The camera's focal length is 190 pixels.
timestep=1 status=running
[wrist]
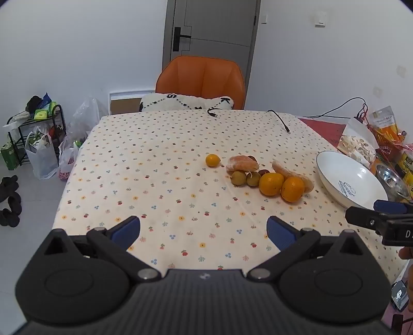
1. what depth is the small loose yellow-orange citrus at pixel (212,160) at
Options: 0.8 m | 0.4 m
0.4 m
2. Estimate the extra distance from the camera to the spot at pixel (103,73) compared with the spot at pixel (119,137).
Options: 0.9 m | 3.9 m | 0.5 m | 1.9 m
0.9 m
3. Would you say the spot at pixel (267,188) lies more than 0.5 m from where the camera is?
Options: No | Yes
No
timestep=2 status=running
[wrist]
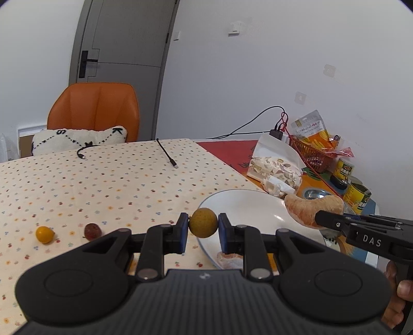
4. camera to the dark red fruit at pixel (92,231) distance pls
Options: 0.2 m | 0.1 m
0.2 m
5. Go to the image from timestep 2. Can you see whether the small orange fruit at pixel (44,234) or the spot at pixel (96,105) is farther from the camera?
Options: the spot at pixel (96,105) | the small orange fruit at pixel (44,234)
the spot at pixel (96,105)
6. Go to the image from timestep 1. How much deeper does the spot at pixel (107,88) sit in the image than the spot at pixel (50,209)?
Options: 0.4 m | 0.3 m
0.4 m
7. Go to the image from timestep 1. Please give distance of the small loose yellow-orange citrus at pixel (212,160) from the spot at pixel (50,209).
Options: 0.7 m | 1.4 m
1.4 m
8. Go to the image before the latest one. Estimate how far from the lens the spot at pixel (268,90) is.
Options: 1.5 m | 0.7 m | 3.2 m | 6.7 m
1.5 m
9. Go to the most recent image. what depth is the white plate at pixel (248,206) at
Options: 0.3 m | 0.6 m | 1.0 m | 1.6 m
0.3 m
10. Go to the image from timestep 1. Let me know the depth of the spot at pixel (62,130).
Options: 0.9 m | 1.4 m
1.4 m
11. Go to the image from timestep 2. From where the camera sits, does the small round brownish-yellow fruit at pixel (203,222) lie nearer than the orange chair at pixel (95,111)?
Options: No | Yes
Yes
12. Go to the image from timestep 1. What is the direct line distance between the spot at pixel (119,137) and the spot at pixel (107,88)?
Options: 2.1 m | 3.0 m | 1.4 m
1.4 m
